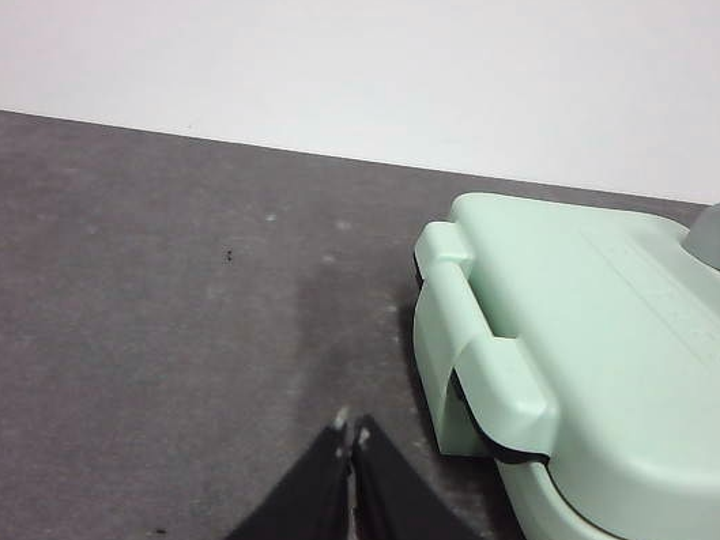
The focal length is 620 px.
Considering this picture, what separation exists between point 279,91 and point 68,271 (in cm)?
35.5

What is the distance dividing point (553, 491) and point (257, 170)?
1.526 ft

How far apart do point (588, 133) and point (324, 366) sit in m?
0.528

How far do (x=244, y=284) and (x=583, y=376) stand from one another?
0.805ft

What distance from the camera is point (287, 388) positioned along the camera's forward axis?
32.7 cm

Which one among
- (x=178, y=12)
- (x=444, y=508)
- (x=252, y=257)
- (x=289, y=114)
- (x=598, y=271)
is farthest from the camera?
(x=289, y=114)

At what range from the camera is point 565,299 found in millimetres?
286

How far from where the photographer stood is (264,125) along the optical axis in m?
0.689

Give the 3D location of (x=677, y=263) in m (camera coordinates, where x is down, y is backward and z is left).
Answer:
(-0.004, -0.352, -0.178)

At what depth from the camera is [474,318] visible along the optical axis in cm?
28.5

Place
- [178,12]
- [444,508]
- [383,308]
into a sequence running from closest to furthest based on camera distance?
[444,508] < [383,308] < [178,12]

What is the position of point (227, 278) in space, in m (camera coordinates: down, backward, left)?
(0.006, -0.419, 0.090)

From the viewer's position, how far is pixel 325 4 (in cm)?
63.7

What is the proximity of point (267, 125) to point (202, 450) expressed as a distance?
0.478m

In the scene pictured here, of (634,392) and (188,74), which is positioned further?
(188,74)

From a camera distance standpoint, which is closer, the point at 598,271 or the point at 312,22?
the point at 598,271

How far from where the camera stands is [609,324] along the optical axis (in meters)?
0.273

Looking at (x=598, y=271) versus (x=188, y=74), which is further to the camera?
(x=188, y=74)

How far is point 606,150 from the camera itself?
74.9cm

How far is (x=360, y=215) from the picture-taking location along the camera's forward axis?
559 millimetres

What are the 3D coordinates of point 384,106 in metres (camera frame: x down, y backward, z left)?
(-0.182, -0.696, -0.027)

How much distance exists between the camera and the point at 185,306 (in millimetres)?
379

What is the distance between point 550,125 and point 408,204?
0.781ft
